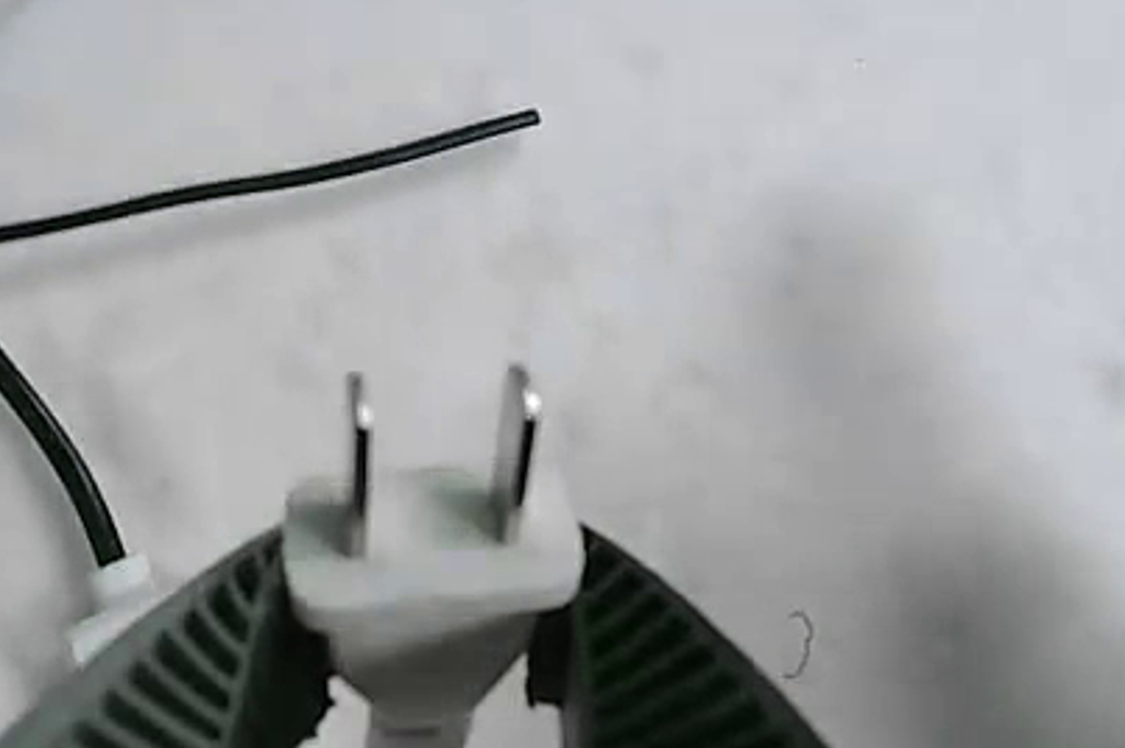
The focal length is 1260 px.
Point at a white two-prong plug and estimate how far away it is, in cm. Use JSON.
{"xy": [436, 562], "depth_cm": 11.8}
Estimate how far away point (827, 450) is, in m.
0.274
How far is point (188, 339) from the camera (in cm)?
25.5
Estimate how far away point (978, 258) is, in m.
0.288
